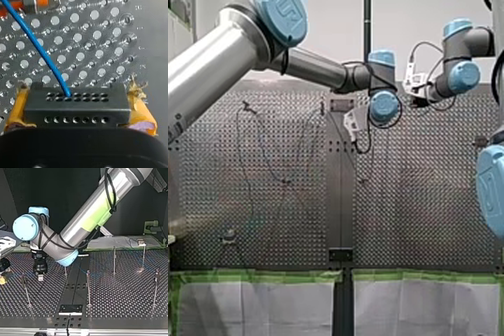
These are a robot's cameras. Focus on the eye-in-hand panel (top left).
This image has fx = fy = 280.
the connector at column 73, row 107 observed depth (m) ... 0.12
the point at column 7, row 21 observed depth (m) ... 0.28
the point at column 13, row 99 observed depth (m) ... 0.31
